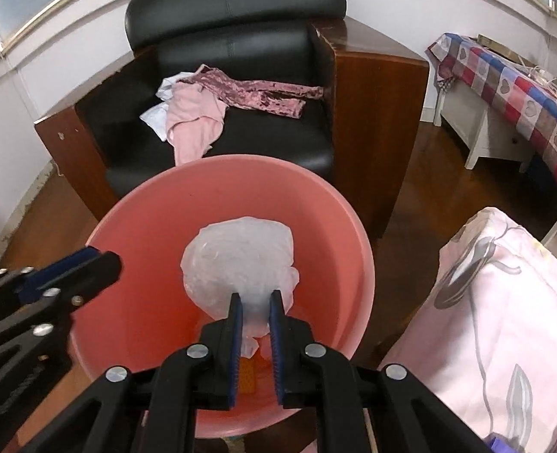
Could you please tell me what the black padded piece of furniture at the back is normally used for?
Sitting on.
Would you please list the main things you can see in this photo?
A pink tub with a white plastic bag in it, a black armchair with wooden sides and some cloths on it, a table with a checked cloth, a pale leaf-patterned fabric, and black gripper parts.
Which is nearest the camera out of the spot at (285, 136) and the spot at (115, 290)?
The spot at (115, 290).
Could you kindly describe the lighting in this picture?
The scene is lit well enough to see the objects clearly, with darker shadows on the floor.
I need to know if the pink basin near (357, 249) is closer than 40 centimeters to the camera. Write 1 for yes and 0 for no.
1
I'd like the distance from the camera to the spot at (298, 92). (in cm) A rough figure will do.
Its depth is about 63 centimeters.
